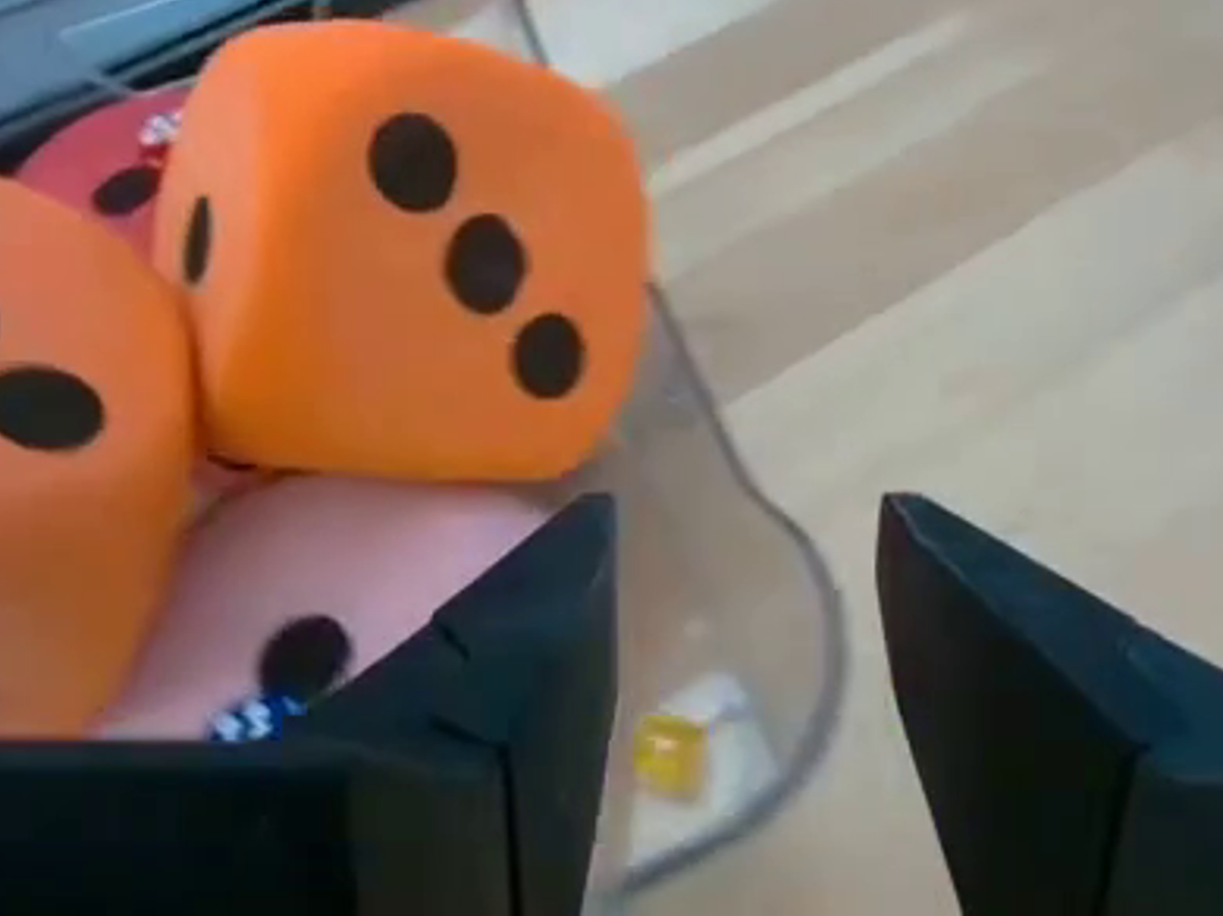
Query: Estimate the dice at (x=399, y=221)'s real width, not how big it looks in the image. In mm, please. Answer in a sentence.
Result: A grasp on the dice at (x=399, y=221) requires a jaw opening of about 104 mm.
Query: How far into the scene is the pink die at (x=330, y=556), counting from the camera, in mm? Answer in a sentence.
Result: The pink die at (x=330, y=556) lies at roughly 177 mm from the camera.
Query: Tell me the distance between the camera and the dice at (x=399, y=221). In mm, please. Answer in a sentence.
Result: In this image, the depth of the dice at (x=399, y=221) is roughly 180 mm.
